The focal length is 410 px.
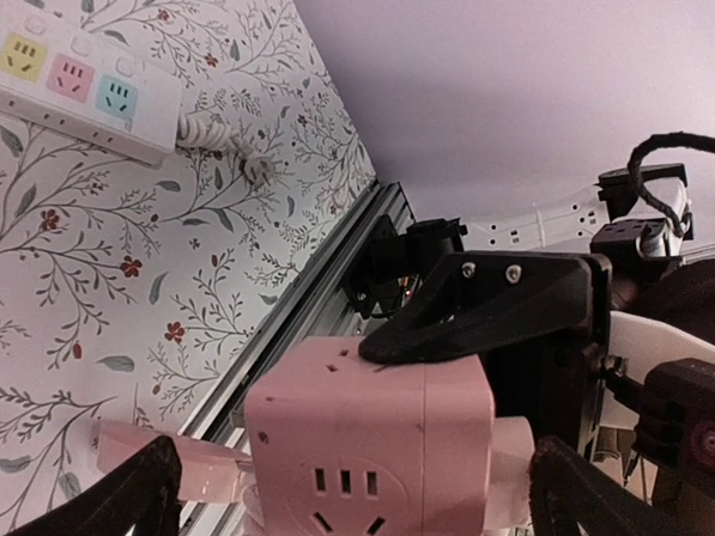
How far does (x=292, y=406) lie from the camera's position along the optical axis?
0.090 m

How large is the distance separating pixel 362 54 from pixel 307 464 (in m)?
0.679

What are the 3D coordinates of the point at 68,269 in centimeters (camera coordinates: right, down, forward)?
(-19.8, 0.3, 23.3)

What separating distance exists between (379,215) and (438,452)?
1.944 ft

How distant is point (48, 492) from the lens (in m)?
0.181

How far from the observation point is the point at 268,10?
49.9 centimetres

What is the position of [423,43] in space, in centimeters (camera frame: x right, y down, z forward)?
(10.8, -36.5, 59.1)

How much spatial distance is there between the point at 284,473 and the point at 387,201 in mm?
641

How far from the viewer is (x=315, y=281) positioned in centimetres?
48.1

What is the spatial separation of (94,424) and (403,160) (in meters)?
0.648

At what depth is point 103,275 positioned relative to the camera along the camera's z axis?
0.840ft

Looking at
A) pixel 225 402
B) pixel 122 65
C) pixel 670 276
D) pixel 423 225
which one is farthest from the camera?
pixel 423 225

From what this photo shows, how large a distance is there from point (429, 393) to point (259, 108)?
1.434 feet

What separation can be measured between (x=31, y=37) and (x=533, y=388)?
357mm

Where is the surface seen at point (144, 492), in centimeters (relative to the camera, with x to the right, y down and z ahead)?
(-4.8, 5.1, 7.4)

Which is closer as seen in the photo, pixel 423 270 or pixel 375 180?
pixel 423 270

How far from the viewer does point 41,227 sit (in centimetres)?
21.8

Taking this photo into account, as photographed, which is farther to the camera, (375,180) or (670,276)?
(375,180)

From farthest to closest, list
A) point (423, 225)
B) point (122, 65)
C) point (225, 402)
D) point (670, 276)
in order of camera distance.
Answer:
point (423, 225)
point (225, 402)
point (122, 65)
point (670, 276)

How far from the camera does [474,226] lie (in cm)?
50.5

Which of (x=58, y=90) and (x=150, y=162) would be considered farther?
(x=150, y=162)

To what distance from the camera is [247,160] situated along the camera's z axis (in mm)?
407

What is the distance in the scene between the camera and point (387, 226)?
0.666m
